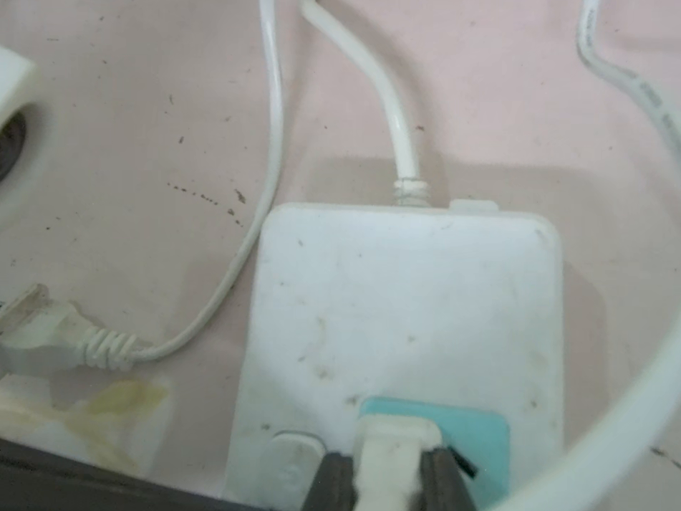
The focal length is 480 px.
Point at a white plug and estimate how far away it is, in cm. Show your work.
Position in the image: (36, 337)
Edge pixels: (42, 285), (51, 374)
Size in pixels = √((51 - 42)² + (374 - 285)²) = 89 px
Actual size ≈ 2.9 cm
Depth = focal length · actual size / size in pixels = 480 · 2.9 / 89 = 15.6 cm
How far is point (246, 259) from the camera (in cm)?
15.7
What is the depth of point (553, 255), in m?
0.109
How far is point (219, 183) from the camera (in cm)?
16.7
